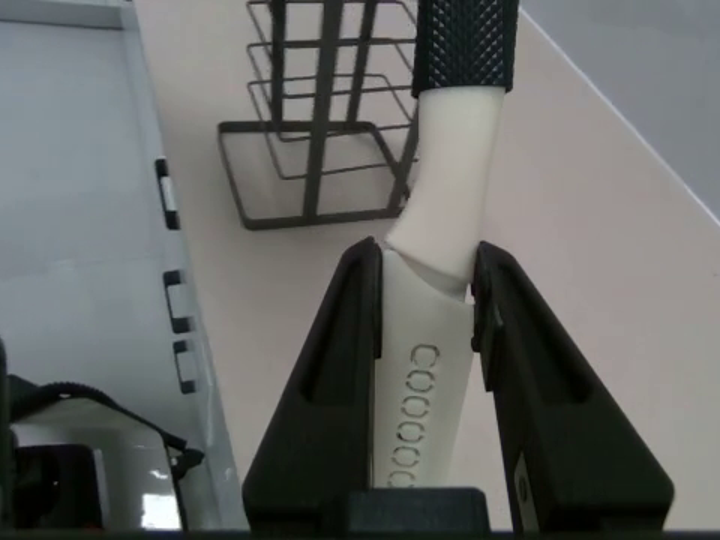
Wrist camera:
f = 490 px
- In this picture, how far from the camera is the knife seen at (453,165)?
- 10.3 cm
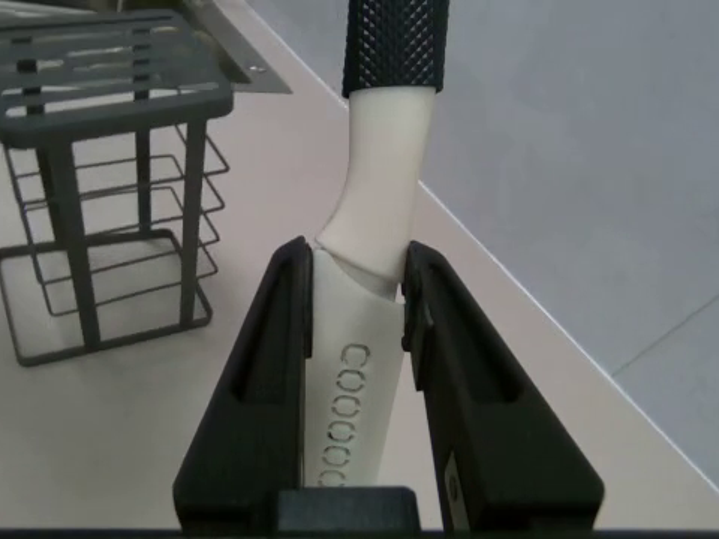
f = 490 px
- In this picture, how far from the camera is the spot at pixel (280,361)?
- 8.7 cm
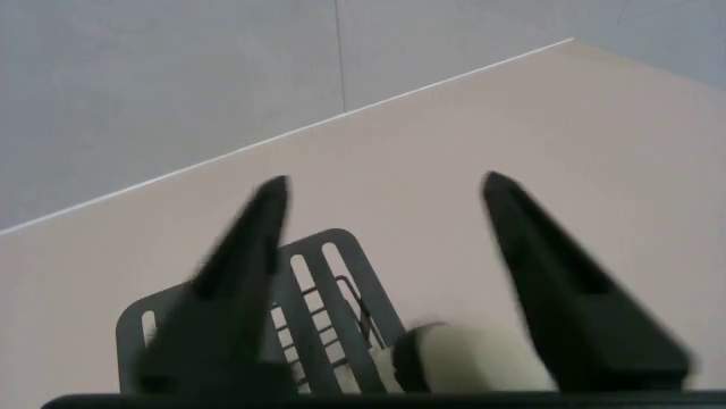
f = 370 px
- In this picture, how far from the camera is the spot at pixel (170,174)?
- 47.5 cm
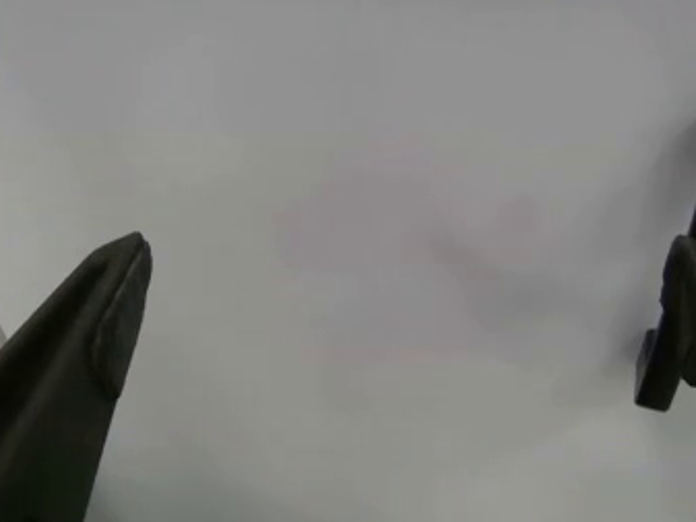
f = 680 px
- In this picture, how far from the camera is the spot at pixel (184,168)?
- 27.7 cm
